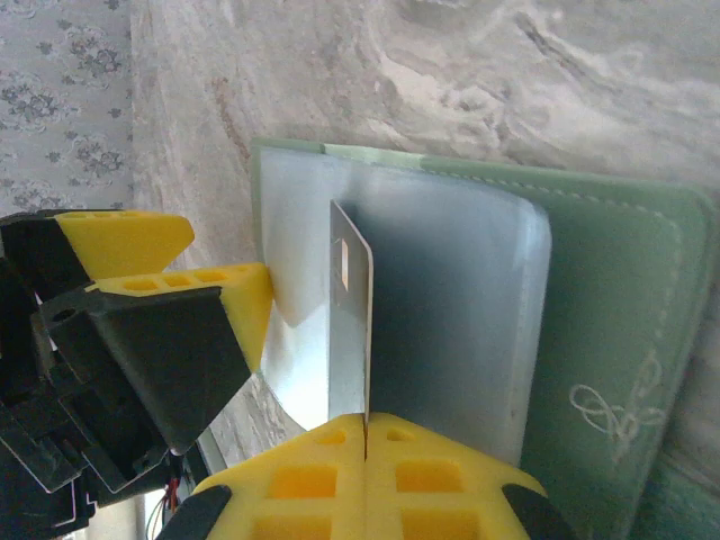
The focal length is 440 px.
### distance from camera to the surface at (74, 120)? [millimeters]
506 mm.

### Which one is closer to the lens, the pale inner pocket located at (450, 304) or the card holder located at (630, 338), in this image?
The card holder.

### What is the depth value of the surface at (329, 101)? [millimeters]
142 mm.

